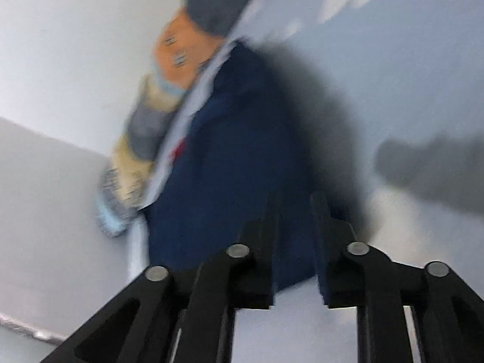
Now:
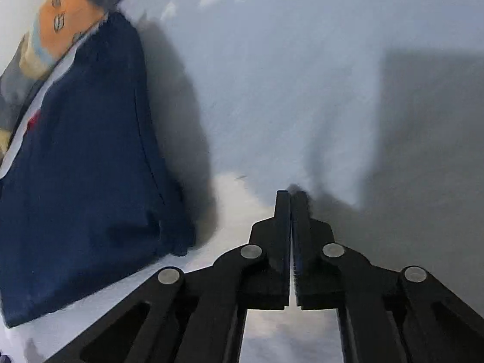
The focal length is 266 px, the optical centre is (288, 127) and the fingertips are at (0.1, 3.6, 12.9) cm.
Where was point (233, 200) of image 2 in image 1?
[397, 209]
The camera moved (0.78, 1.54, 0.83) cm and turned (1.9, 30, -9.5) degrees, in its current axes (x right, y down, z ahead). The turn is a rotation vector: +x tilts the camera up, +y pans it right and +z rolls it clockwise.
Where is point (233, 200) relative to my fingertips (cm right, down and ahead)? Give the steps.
In image 1: (397, 209)
Lens distortion: too large to triangulate
Depth: about 13.5 cm
Right of the camera: about -2.9 cm
Down from the camera: about 3.9 cm
Offset = (right, down, depth) - fingertips = (-2.9, 3.9, 13.5) - (0.1, 3.6, 12.9) = (-3.0, 0.3, 0.6) cm
Between the fingers? maybe
